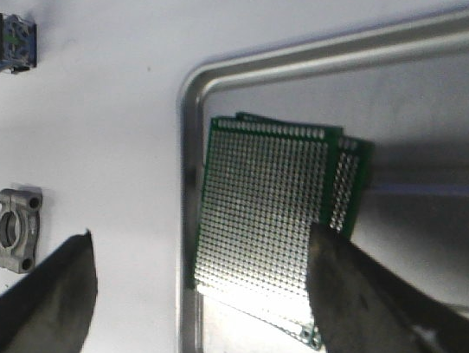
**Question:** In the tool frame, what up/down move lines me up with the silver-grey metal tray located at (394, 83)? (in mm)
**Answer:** up: 38

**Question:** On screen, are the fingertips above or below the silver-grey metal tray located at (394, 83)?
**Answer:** Below

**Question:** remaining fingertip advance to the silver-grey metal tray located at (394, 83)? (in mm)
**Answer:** 54

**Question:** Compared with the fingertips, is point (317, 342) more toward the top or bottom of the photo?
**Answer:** Bottom

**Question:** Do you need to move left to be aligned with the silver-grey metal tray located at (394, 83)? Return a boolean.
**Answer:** False

